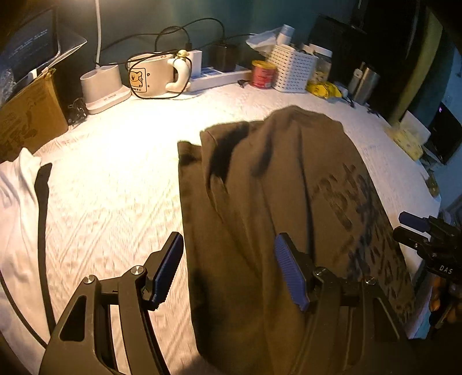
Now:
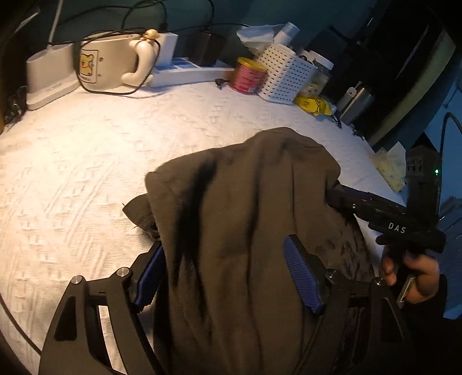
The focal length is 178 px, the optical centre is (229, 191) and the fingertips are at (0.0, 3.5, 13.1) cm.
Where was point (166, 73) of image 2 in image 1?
[199, 80]
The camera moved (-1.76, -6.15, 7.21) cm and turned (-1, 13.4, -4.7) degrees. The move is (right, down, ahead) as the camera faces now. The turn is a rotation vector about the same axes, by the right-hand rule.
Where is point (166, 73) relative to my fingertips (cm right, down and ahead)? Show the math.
Same point in image 1: (199, 80)
Lens distortion: too large to triangulate
Depth by eye ≈ 21.5 cm
Right of the camera ≈ -9.6 cm
Down from the camera ≈ -18.0 cm
From the fingertips = (right, down, depth) − fingertips = (-9.6, -18.0, 21.5) − (0.0, 3.5, 13.1) = (-9.6, -21.5, 8.4) cm
If I closed now, would that point be between the fingertips? no
